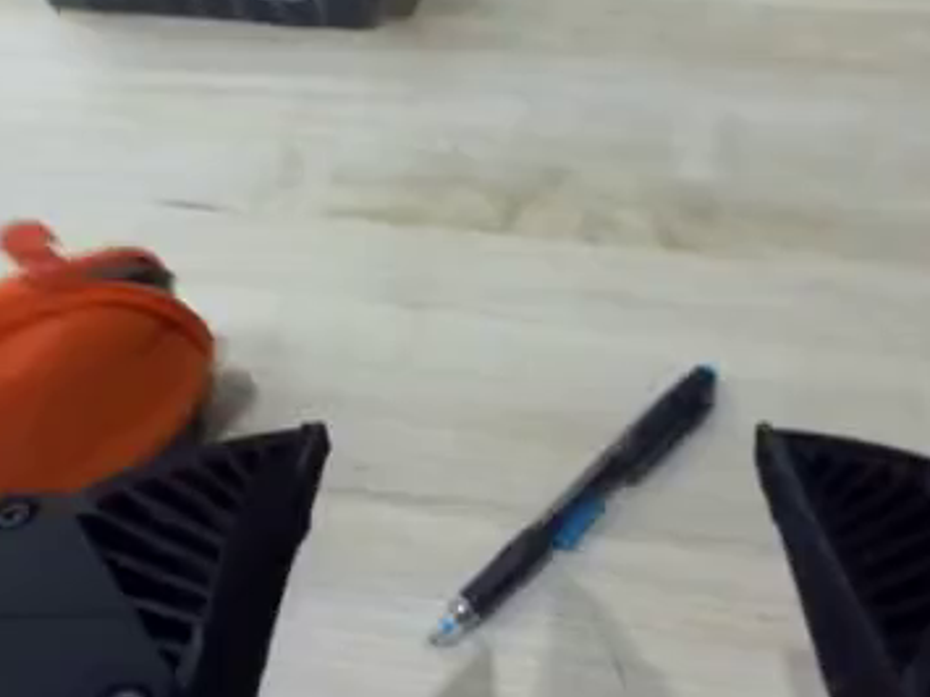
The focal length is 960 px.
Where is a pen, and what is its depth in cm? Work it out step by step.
Pixel: (682, 407)
Endpoints: (437, 643), (714, 379)
Apparent span = √((714 − 437)² + (643 − 379)²) = 383 px
Physical span ≈ 14.0 cm
Depth = focal length × physical span ÷ apparent span = 960 × 14.0 ÷ 383 = 35.1 cm
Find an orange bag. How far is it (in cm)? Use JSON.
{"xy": [24, 386], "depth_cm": 29.6}
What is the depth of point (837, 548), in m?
0.140
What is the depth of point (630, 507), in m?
0.345
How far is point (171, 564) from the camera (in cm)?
13.8
